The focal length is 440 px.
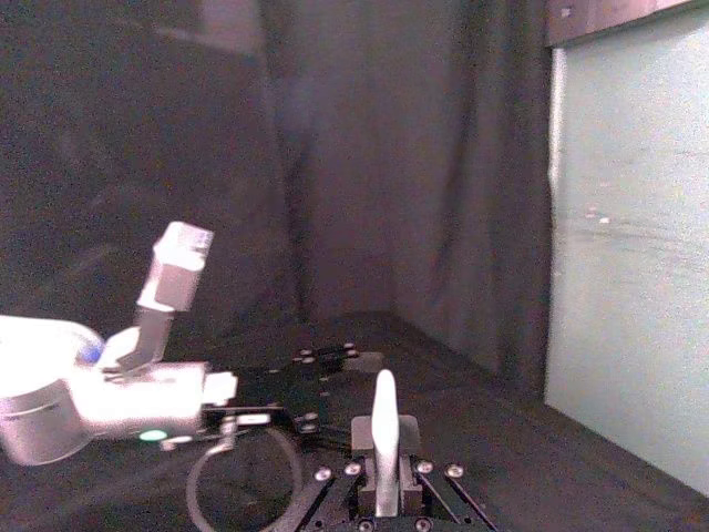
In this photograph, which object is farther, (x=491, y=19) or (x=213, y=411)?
(x=491, y=19)

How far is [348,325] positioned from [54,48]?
0.61 meters

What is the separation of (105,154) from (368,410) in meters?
0.53

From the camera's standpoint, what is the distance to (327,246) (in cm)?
81.1

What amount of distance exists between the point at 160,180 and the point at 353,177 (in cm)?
32.2

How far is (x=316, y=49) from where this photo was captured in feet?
2.31

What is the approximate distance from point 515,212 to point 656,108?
0.864 ft

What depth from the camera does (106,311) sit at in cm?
70.6

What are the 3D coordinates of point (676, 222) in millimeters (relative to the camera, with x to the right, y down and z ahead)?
(476, -66, 638)

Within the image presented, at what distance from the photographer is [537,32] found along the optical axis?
28.99 inches

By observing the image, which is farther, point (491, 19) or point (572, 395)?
point (572, 395)

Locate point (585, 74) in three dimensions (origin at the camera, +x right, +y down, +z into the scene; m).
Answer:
(0.390, -0.324, 0.727)

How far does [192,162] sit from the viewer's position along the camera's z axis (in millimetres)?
691

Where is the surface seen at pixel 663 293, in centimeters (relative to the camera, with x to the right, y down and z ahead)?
(48.0, 4.1, 67.1)

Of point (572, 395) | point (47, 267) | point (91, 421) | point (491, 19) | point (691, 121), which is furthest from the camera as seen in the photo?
point (572, 395)

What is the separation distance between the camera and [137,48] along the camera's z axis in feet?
2.05

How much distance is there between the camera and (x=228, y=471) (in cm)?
43.0

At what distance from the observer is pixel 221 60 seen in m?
0.67

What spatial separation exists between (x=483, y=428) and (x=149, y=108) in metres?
0.64

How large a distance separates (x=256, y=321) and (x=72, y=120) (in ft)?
1.40

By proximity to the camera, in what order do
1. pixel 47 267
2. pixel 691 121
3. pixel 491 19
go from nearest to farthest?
pixel 691 121 < pixel 47 267 < pixel 491 19

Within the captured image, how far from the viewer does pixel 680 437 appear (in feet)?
2.23

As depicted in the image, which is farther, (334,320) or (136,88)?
(334,320)
